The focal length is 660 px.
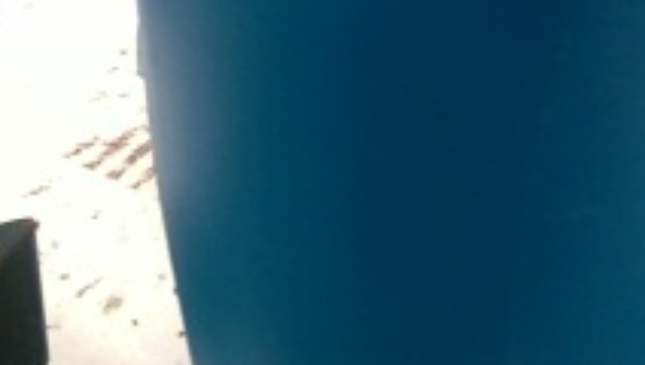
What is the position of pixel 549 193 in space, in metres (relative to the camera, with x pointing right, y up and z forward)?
(0.016, -0.001, 0.049)

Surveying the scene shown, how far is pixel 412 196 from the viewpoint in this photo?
50 mm

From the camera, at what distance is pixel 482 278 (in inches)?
2.04

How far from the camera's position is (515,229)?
1.98 inches

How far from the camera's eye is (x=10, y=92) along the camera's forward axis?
0.310m

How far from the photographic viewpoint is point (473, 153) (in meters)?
0.048

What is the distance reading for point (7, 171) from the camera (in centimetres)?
25.9

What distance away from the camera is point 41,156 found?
26.6cm

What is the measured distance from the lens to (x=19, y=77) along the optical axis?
32.2 cm

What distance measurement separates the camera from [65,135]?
0.909 feet
